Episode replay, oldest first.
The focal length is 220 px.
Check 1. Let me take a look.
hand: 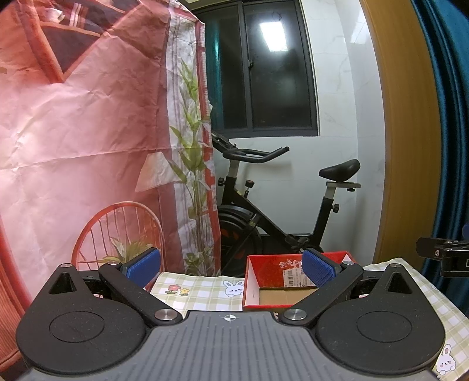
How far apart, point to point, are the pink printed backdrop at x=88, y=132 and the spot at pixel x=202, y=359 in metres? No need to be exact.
0.58 metres.
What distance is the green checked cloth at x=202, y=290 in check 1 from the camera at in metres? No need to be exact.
0.66 metres.
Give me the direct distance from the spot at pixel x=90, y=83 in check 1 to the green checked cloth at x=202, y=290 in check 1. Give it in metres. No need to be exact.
0.70 metres.
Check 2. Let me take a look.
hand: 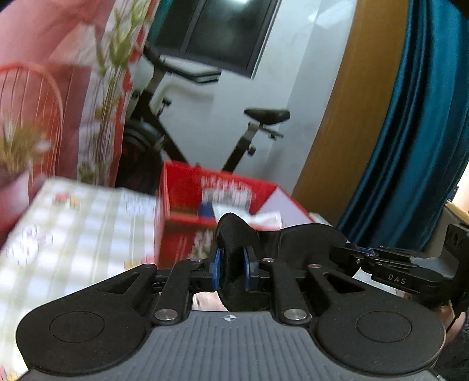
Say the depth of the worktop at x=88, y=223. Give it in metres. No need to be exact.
0.39 metres.
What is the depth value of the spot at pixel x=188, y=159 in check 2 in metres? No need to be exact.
1.44 metres.
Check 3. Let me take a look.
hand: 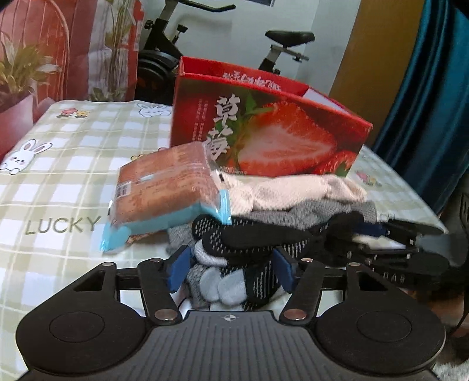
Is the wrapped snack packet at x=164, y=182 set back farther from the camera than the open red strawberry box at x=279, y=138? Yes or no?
No.
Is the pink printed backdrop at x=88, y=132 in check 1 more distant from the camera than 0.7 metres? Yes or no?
No.
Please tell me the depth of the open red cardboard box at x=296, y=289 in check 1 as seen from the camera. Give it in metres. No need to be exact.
0.62 metres.
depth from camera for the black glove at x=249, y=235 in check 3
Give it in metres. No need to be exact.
0.17 metres.
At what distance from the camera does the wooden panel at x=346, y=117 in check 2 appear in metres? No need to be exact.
0.81 metres.
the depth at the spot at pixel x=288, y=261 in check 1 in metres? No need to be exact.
0.61 metres.
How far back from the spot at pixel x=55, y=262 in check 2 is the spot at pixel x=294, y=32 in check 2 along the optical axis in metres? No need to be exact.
0.87 metres.
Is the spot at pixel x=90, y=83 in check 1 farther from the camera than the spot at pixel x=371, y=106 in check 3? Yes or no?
No.
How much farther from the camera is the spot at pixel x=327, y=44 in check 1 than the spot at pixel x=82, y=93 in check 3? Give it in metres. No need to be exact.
0.66 metres.
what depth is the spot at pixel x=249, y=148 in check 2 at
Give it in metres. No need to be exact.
1.20 metres.
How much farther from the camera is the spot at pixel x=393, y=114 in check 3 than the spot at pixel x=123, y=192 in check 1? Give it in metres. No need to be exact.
0.14 metres.
